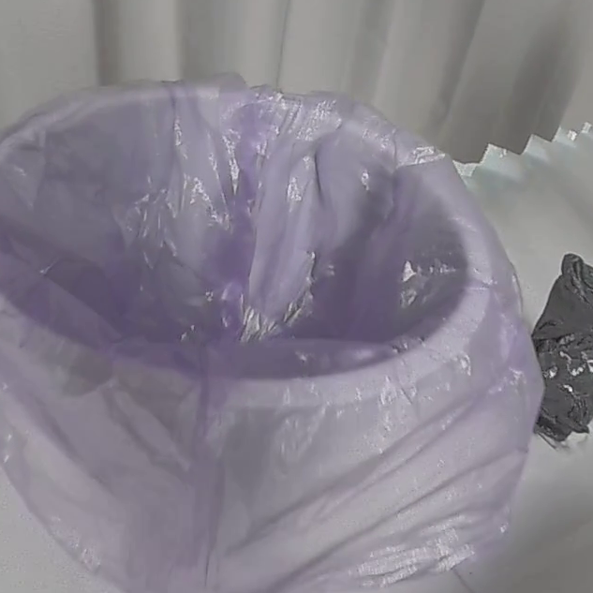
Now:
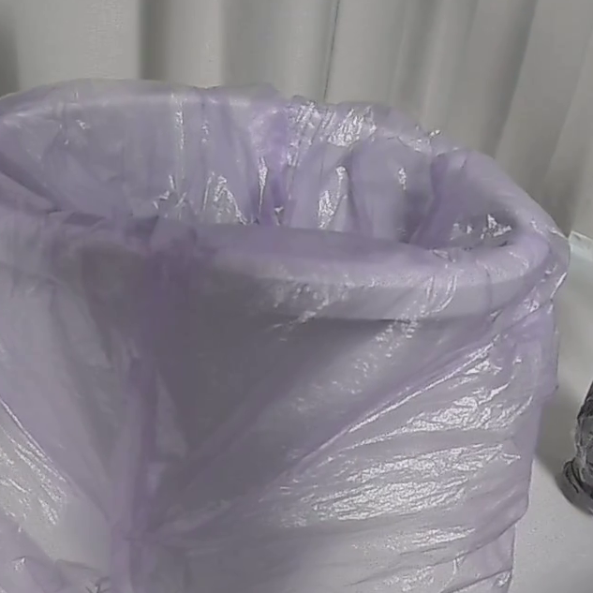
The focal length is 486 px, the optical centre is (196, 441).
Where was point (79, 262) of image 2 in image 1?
[136, 391]
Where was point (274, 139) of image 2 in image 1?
[244, 130]
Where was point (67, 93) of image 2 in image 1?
[46, 117]
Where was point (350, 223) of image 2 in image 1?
[316, 209]
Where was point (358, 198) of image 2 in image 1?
[324, 182]
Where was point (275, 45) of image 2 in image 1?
[233, 0]
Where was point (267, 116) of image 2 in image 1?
[235, 108]
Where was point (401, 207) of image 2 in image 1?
[363, 201]
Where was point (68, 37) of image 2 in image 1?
[21, 16]
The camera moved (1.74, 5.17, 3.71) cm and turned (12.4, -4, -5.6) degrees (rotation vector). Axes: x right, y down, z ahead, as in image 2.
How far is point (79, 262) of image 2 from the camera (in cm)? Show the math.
Match in image 1: (136, 391)
Lens distortion: too large to triangulate
Estimated depth ≈ 9.7 cm
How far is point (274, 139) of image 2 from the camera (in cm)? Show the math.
Match in image 1: (244, 130)
Lens distortion: too large to triangulate
Estimated depth ≈ 24.7 cm
